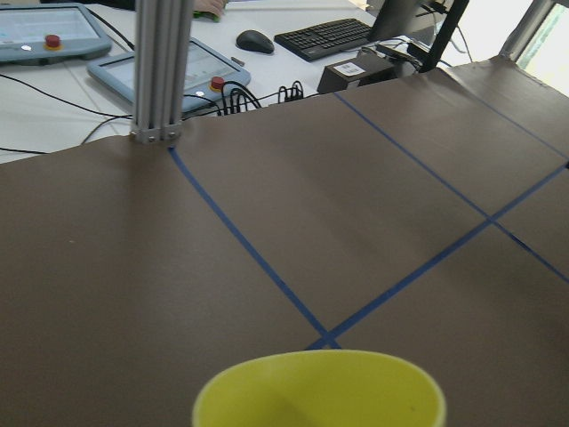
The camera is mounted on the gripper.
Guess how far pixel (503, 266) is from the lens. (Unit: mm)
Answer: The camera is 639 mm from pixel (503, 266).
How far back from the lens is pixel (476, 107) (mm)?
Answer: 1023 mm from the camera.
Next: pixel (432, 382) or pixel (157, 316), which is closer to the camera?
Answer: Pixel (432, 382) is closest.
Need depth of pixel (244, 382) from the camera. (Unit: mm)
Answer: The camera is 182 mm from pixel (244, 382).
Distance, pixel (195, 376) to pixel (476, 107) (mm)?
Answer: The distance is about 878 mm.
What's the depth to pixel (195, 376) (mm)?
Answer: About 412 mm.
